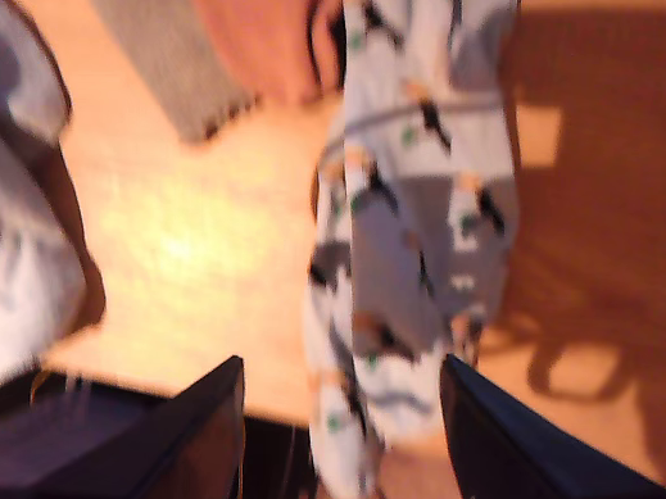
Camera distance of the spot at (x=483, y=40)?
22.9 cm
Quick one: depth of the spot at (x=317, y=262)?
25.3 cm
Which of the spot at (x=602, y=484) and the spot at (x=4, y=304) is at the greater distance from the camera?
The spot at (x=4, y=304)
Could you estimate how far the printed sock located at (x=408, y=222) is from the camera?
22.6 cm
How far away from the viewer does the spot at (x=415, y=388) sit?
22.0 cm
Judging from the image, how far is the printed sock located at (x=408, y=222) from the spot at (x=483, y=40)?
7.7 cm
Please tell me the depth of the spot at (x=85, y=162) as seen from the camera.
26.4 cm
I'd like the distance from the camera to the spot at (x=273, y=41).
22.4 cm
